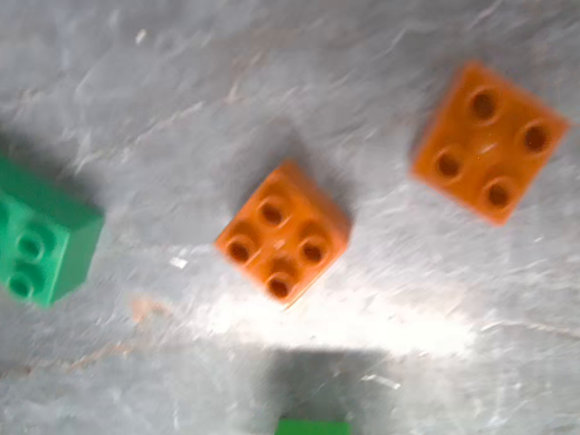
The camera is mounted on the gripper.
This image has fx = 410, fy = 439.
Looking at this photo, what's the depth of the spot at pixel 60,27? Tell me briefly.
Roughly 6 inches.
Report the depth value at the spot at pixel 203,97. Tell me briefly.
Looks like 6 inches.
What's the length of the vector from the spot at pixel 354,307 to the spot at pixel 203,97? Tell me briefly.
Just about 3 inches.
Taking 10 inches as the threshold, is the spot at pixel 102,22 beyond it from the camera? Yes or no?
No.
Depth of the spot at pixel 354,307 from the viewer? Tell me briefly.
It's about 6 inches away.
In terms of depth, which comes first from the camera: the spot at pixel 14,379 or the spot at pixel 574,2? Tell me briefly.
The spot at pixel 574,2 is nearer the lens.
At what distance from the camera does the spot at pixel 368,318 appear? Tell me briefly.
6 inches from the camera.
